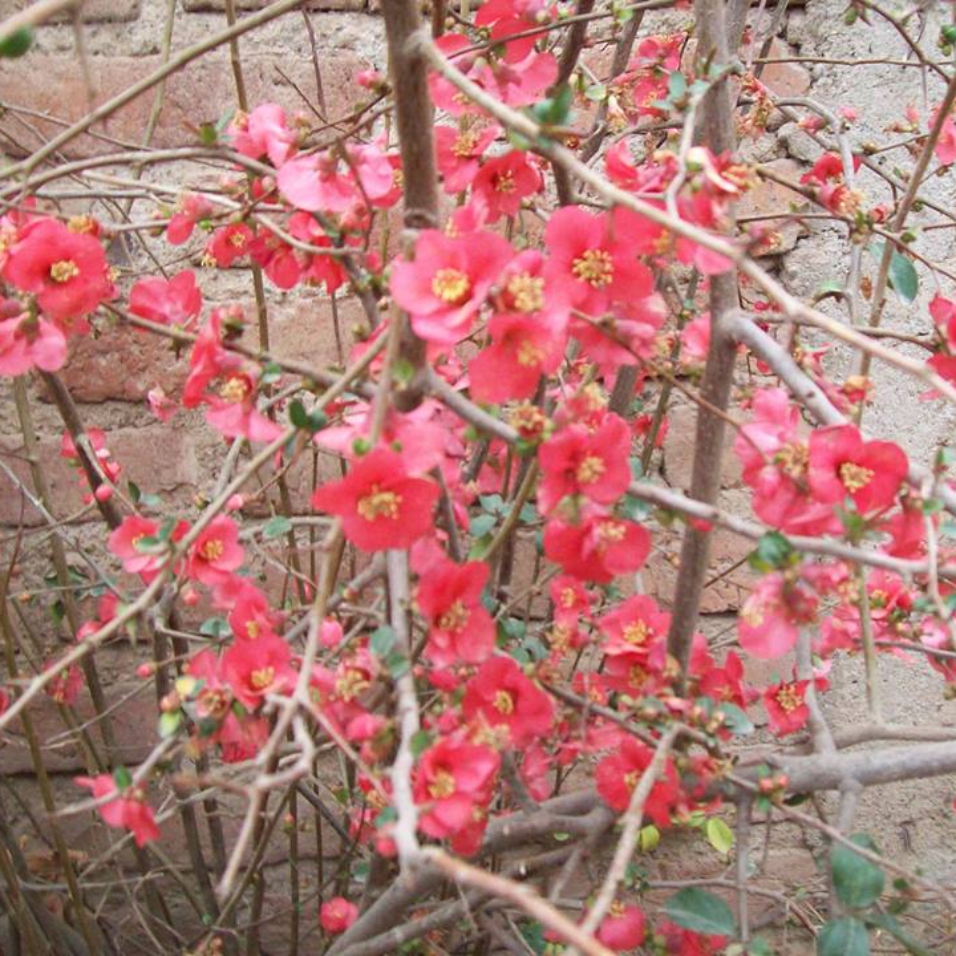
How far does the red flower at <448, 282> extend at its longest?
41 millimetres.
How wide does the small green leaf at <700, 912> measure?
16 millimetres.
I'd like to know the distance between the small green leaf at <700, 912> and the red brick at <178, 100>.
553 millimetres.
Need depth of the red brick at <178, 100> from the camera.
876 millimetres.
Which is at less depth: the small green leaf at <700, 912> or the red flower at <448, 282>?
The red flower.
